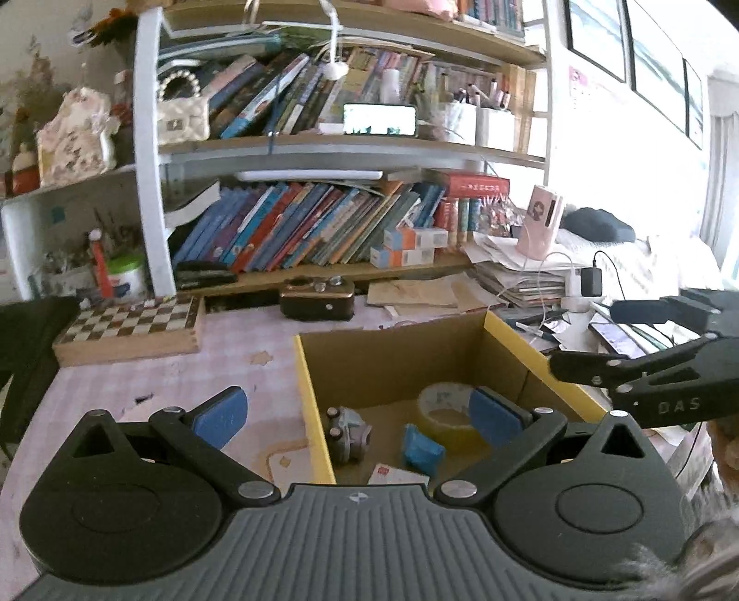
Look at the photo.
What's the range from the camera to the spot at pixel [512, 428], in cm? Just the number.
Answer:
9.9
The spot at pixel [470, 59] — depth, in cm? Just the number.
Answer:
70.4
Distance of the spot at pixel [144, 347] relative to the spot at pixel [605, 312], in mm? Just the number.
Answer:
859
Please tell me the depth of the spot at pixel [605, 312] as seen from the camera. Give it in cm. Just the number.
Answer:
57.1
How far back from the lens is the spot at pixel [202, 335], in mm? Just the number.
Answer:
570
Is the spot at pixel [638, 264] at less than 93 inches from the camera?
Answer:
Yes
